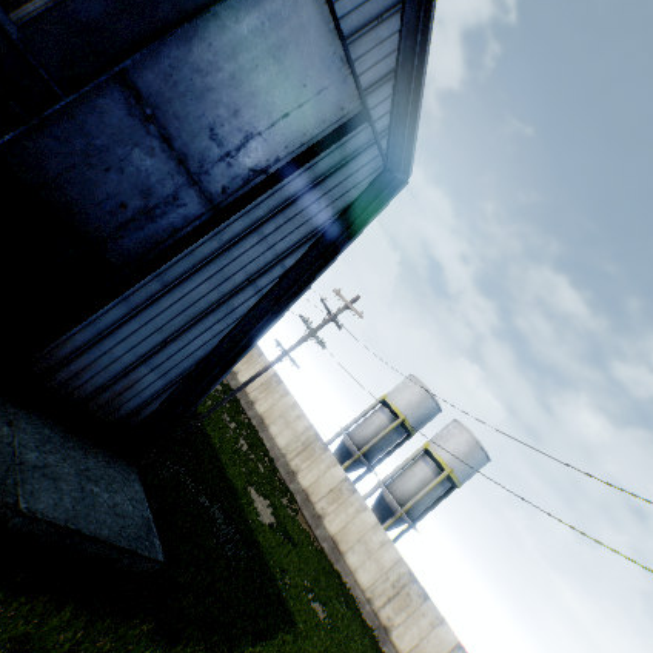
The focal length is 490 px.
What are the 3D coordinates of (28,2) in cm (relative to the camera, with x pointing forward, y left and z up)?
(4277, 2586, 2830)

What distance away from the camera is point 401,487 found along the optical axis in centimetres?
3748

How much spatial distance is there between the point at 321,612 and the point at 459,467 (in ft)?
57.2

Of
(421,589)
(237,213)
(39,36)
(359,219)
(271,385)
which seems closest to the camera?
(39,36)

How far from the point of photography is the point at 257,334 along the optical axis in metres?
14.1

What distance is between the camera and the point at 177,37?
360 inches

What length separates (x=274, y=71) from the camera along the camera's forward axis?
10.4 metres

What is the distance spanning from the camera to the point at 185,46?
30.5ft

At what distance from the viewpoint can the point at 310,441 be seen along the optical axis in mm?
35517

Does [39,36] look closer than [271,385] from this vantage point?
Yes

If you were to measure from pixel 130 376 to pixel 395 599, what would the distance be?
2197 cm

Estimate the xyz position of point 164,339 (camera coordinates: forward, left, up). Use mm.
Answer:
(12965, 4153, -298)

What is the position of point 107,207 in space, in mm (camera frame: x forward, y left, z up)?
(10345, 4528, 2502)

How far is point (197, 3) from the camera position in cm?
885

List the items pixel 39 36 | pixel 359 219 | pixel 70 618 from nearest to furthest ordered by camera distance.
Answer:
pixel 39 36
pixel 70 618
pixel 359 219

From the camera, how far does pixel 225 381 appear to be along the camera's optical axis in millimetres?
41656

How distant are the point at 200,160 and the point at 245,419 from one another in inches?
1157

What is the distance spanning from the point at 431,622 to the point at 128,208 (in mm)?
25975

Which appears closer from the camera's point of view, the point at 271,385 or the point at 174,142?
the point at 174,142

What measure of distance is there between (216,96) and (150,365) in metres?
6.97

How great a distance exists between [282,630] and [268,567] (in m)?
3.21

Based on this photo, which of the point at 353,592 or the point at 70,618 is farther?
the point at 353,592

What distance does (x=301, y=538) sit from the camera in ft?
88.6
